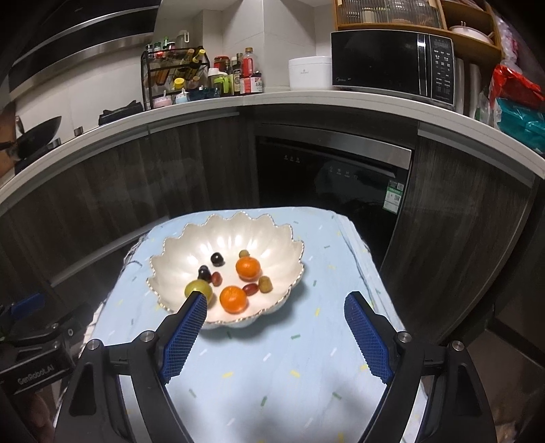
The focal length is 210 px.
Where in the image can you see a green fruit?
[198, 288]

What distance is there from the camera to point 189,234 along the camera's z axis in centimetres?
43.1

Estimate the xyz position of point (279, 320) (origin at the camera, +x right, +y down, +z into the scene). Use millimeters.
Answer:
(7, 135, 316)

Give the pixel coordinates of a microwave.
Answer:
(392, 61)

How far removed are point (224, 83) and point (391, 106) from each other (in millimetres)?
754

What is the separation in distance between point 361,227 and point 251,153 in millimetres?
528

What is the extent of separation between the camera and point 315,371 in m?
0.24

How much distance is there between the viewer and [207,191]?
78.0 cm

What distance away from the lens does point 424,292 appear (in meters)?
0.48

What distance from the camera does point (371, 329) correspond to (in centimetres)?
7.9

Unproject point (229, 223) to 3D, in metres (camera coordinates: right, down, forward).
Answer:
(-0.101, -0.028, 0.462)

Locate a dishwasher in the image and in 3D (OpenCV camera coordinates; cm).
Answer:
(330, 177), at (16.7, -17.3, 59.6)

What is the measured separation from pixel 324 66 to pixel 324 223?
64.2 centimetres

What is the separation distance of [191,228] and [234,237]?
10.0cm

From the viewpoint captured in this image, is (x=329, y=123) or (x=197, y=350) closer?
(x=197, y=350)

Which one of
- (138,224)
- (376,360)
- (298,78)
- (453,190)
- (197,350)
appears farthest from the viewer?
(298,78)

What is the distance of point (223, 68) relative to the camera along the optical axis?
78.7 centimetres

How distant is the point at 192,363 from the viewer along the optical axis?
25.1cm

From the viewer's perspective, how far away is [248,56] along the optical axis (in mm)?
650

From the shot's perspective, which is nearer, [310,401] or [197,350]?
[310,401]
